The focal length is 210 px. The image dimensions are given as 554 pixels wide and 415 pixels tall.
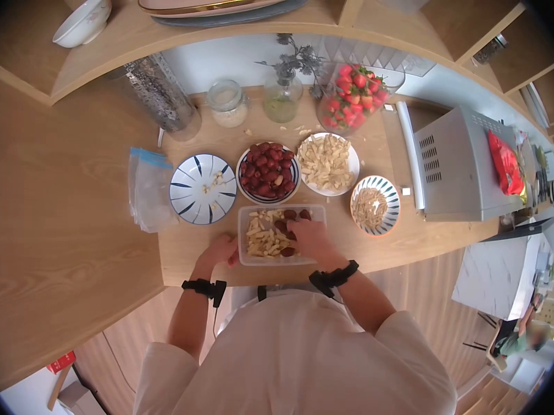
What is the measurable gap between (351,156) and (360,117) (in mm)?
130

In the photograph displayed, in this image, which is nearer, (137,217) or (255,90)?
(137,217)

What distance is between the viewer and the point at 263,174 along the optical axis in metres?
0.56

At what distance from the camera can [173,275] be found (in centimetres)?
59.1

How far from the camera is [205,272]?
1.582ft

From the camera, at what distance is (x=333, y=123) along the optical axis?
1.924 feet

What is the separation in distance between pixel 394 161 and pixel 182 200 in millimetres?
694

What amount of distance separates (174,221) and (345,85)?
0.59 metres

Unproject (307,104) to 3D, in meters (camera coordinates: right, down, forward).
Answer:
(0.101, -0.328, 0.616)

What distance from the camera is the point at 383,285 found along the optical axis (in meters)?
1.48

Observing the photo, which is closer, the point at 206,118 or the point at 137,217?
the point at 137,217

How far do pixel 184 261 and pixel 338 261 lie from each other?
44.3 centimetres

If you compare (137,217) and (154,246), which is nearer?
(137,217)

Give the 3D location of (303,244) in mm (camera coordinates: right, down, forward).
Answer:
(60, 84, 483)

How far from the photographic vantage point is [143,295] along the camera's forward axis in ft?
1.48

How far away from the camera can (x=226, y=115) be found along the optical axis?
0.53m

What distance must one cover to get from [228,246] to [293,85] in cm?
45.5

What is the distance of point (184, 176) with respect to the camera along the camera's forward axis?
570mm

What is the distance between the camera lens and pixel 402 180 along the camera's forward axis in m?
0.63

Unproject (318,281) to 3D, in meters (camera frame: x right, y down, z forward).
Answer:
(0.093, 0.164, 0.443)

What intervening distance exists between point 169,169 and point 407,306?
1.96 m
